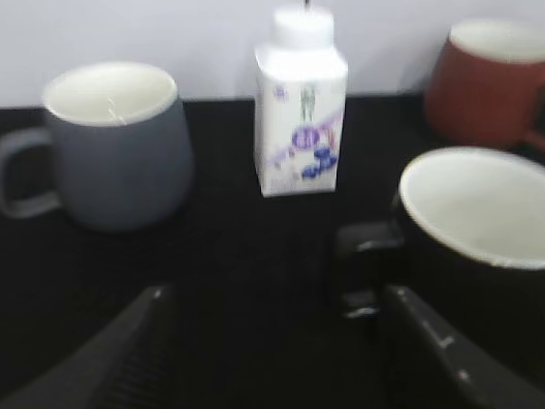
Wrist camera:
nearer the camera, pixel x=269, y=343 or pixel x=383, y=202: Pixel x=269, y=343.
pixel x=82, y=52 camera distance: 441 mm.
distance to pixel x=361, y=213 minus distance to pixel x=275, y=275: 51 mm.
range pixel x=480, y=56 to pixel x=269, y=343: 274 mm.
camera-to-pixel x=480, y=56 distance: 388 mm.
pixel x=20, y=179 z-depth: 363 mm.
